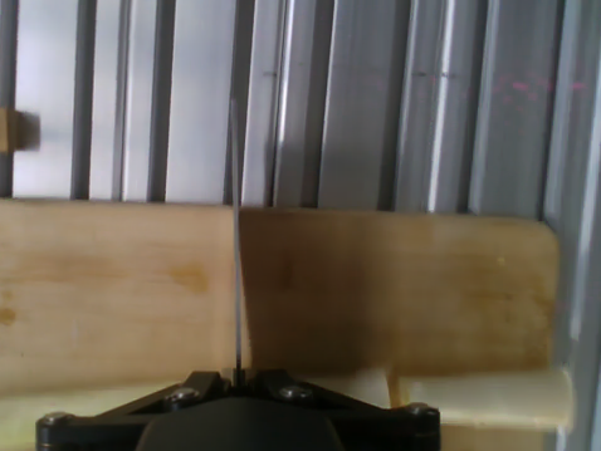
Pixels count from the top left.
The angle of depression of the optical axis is 85°.
